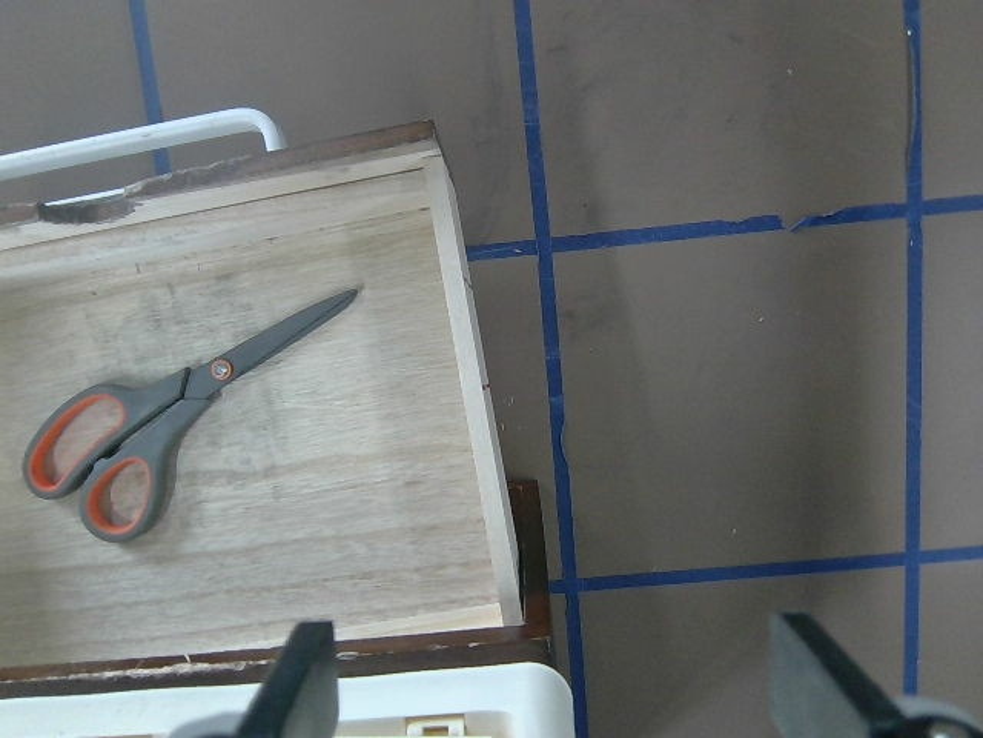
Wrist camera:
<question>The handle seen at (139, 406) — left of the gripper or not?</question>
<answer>Yes</answer>
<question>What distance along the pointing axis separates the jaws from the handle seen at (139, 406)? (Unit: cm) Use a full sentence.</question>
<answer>Only counting the approach direction, the handle seen at (139, 406) is forward of the fingertip plane by 20.8cm.</answer>
